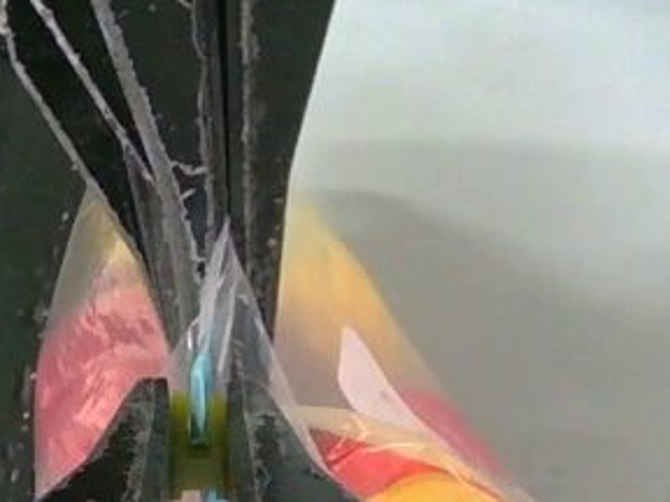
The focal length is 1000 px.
i need the depth for the spot at x=617, y=240
Answer in millimeters. A rough figure will do. Don't use digits. Answer: four hundred twenty-seven millimetres
The spot at x=505, y=333 vs the spot at x=150, y=268, which is nearer the lens? Answer: the spot at x=150, y=268
which of the spot at x=96, y=149 and the spot at x=578, y=77 does the camera see from farther away Answer: the spot at x=578, y=77
Estimate depth: the spot at x=631, y=280. Answer in millimeters. A rough figure will do. Don't use digits. Answer: four hundred twenty-five millimetres
For this image, determine the depth of the spot at x=226, y=161. Answer in millimeters. A rough figure will do. Don't use digits. Answer: one hundred forty-four millimetres
I need the actual distance from the spot at x=150, y=268 to the spot at x=631, y=280, not the on-screen one. Answer in millimeters. A rough figure will do. Don't use digits. Answer: two hundred ninety-eight millimetres
